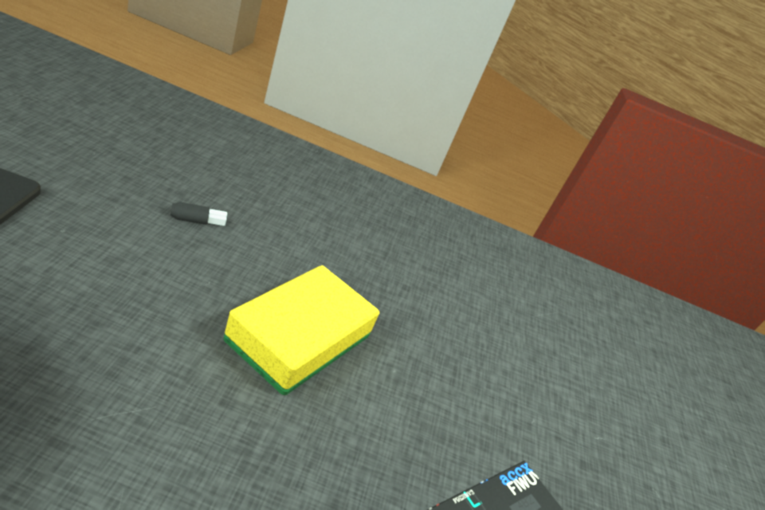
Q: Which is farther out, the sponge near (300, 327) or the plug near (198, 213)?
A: plug
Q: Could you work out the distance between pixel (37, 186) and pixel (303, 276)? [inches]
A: 8.9
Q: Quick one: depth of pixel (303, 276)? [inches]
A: 18.2
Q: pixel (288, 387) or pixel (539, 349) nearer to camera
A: pixel (288, 387)
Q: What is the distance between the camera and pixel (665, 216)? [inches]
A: 50.6
